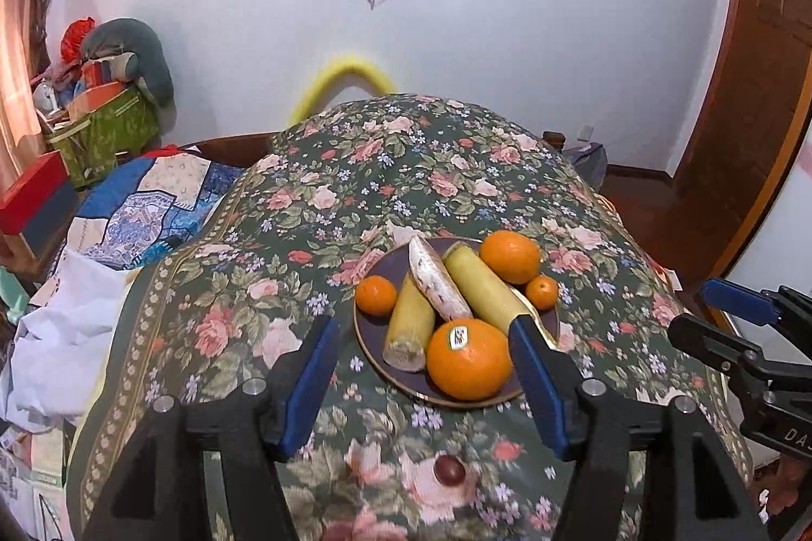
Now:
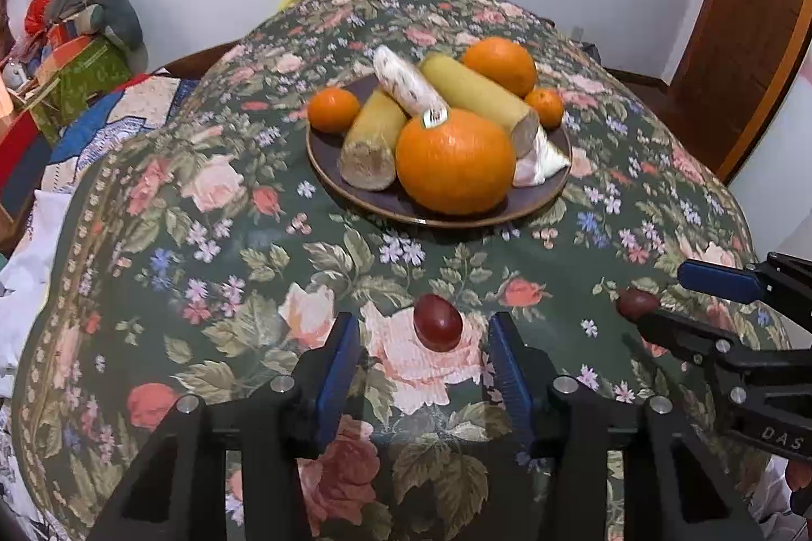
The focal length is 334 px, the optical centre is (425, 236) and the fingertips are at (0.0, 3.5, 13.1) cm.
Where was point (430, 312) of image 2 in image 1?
[445, 466]
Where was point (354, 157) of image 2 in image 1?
[396, 351]
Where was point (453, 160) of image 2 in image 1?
[469, 372]
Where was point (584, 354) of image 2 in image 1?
[544, 490]
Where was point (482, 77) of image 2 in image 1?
[496, 278]
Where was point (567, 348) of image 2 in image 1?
[532, 486]
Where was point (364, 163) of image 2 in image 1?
[403, 355]
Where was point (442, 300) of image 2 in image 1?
[453, 458]
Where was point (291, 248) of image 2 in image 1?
[347, 411]
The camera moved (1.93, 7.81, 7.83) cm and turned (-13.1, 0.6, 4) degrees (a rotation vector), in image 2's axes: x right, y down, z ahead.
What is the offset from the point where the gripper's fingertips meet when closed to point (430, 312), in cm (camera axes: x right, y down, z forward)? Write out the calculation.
Same point in image 1: (445, 466)
Lens distortion: too large to triangulate
Depth ≈ 14.4 cm
Right of the camera = (x - centre x) × depth / focal length = (430 - 425) × 14.4 / 334 = 0.2 cm
Down from the camera = (y - centre y) × depth / focal length = (312 - 236) × 14.4 / 334 = 3.3 cm
Offset = (right, down, depth) - fingertips = (0.2, 3.3, 14.4) - (0.0, 3.5, 13.1) = (0.2, -0.2, 1.3) cm
Is that point where the fingertips would close? maybe
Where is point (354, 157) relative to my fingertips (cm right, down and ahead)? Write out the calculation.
Same point in image 1: (396, 351)
Lens distortion: too large to triangulate
Depth ≈ 18.4 cm
Right of the camera ≈ -4.1 cm
Down from the camera ≈ -4.5 cm
Offset = (right, down, depth) - fingertips = (-4.1, -4.5, 18.4) - (0.0, 3.5, 13.1) = (-4.1, -8.0, 5.3) cm
Is that point where the fingertips would close? no
